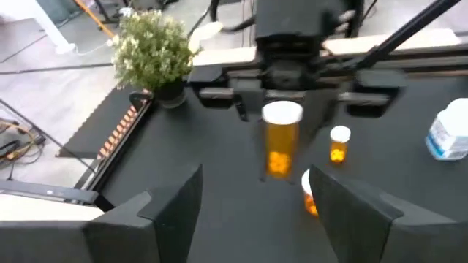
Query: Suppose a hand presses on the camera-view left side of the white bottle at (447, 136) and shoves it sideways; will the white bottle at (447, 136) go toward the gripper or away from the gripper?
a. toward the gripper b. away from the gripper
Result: b
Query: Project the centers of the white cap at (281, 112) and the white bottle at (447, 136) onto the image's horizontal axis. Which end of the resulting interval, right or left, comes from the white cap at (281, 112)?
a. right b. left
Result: b
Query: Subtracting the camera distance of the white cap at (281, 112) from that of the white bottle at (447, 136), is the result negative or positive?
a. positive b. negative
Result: a
